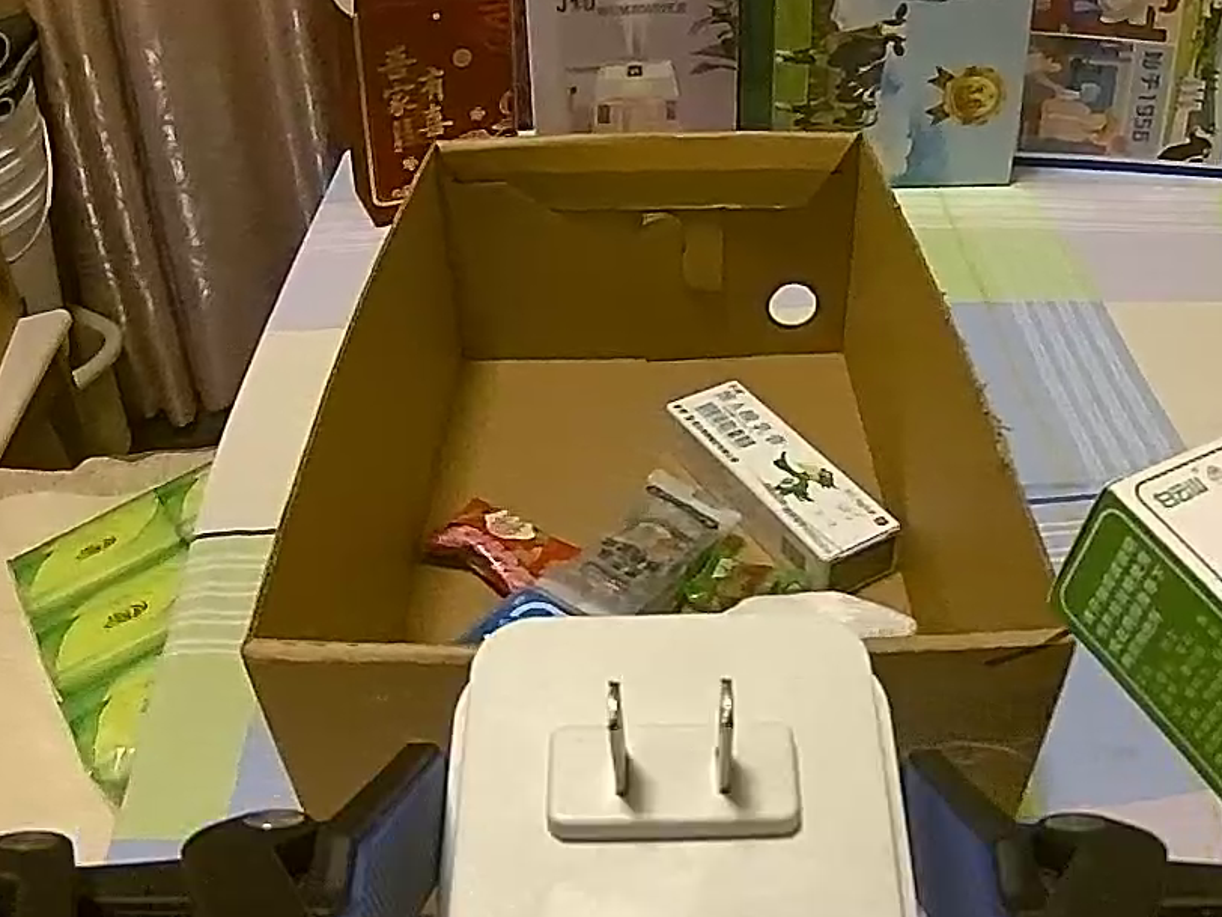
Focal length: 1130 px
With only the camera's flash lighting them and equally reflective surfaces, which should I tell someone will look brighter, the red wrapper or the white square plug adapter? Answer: the white square plug adapter
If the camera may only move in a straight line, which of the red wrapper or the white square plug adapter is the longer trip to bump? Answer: the red wrapper
